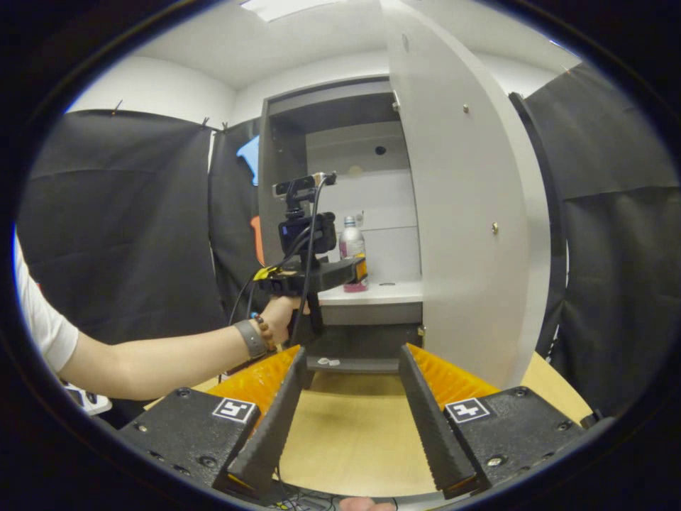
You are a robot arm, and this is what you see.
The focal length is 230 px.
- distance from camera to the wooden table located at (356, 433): 39.3 centimetres
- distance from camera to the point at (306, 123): 61.9 centimetres
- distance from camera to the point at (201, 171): 104.8 centimetres
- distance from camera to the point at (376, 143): 68.7 centimetres
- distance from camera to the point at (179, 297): 91.0 centimetres
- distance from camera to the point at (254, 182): 108.2 centimetres
